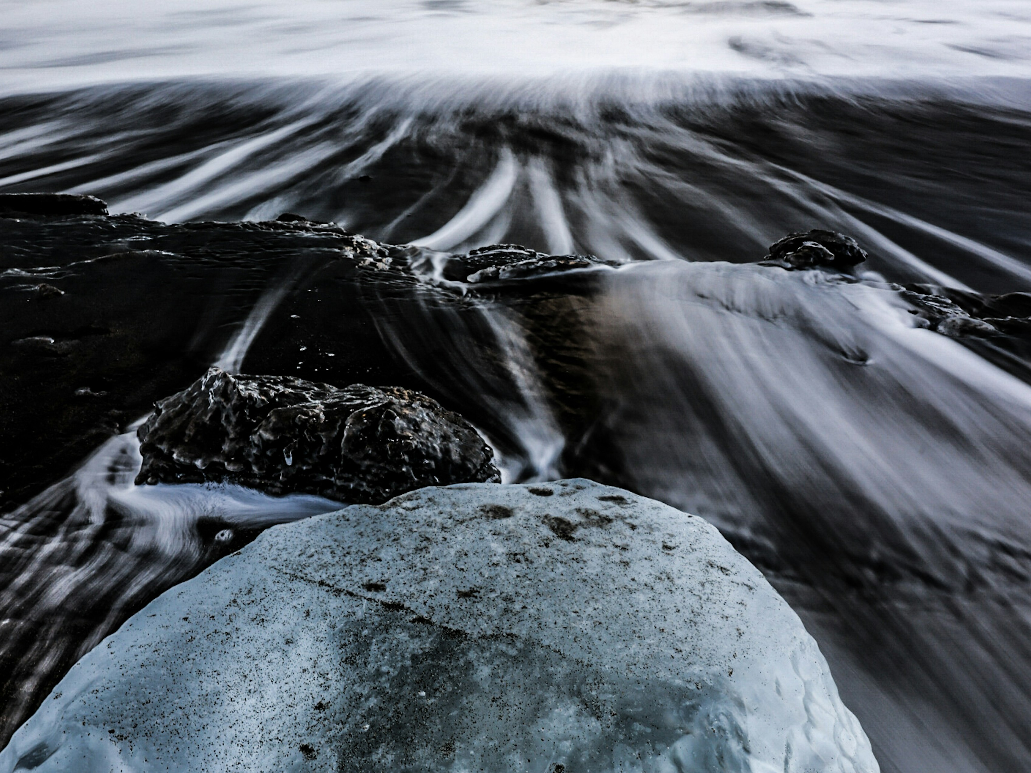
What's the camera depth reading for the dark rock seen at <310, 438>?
4.1 feet
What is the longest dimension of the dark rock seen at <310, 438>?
1.3 feet
